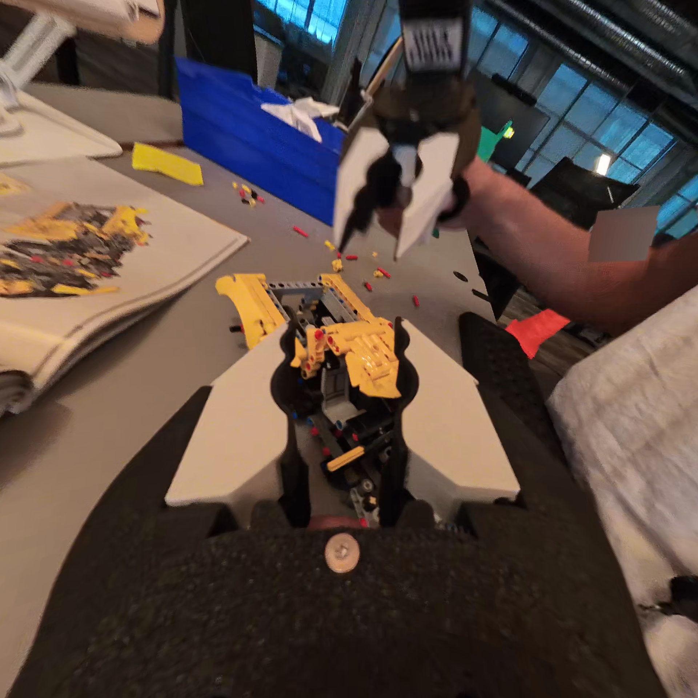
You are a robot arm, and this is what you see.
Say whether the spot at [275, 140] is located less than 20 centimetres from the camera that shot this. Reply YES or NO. NO
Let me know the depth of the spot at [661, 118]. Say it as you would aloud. four hundred sixty-four centimetres
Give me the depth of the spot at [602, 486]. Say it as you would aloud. twenty-three centimetres
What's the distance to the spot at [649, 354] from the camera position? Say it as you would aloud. twenty-five centimetres
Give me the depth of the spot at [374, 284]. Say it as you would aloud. forty-one centimetres
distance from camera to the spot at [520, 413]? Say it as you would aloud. thirty centimetres
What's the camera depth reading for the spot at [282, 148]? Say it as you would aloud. forty-three centimetres
